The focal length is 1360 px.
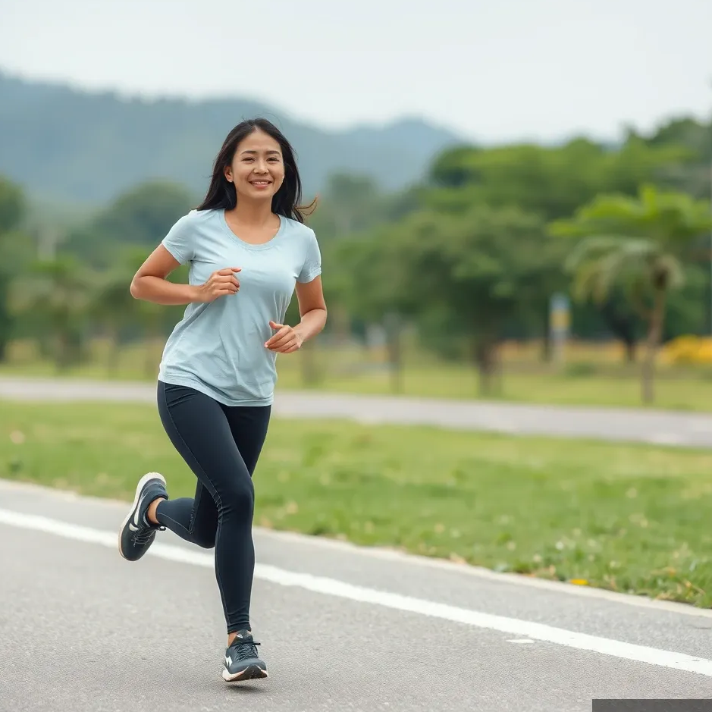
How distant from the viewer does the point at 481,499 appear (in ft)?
32.2

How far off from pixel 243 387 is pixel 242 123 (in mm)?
987

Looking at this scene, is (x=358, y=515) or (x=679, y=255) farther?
(x=679, y=255)

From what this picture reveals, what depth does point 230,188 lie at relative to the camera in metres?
5.00

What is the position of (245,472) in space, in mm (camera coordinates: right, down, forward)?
(-387, 408, 4762)

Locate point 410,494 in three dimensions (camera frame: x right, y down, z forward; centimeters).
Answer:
(41, 103, 1019)

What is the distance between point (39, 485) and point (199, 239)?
661 cm

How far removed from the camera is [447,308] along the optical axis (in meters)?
35.7

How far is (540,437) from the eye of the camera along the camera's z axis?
1639 cm

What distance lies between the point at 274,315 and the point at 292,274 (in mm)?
160

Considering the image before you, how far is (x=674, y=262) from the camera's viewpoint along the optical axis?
25528 millimetres

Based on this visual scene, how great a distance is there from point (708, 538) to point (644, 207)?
61.8 ft

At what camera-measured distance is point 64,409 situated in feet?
69.2

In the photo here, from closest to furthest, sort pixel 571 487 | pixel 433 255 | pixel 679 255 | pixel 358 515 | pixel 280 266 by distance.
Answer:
pixel 280 266, pixel 358 515, pixel 571 487, pixel 679 255, pixel 433 255

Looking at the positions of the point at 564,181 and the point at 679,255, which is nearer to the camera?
the point at 679,255

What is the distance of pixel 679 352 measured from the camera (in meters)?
49.9

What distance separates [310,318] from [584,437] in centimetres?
1158

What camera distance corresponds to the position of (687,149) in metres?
56.4

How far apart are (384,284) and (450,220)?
2.44m

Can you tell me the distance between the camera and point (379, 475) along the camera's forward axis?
444 inches

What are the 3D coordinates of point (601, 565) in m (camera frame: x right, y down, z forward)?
(1.27, 1.08, 7.04)

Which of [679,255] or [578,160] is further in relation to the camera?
[578,160]

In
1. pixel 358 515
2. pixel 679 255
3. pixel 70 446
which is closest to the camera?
pixel 358 515
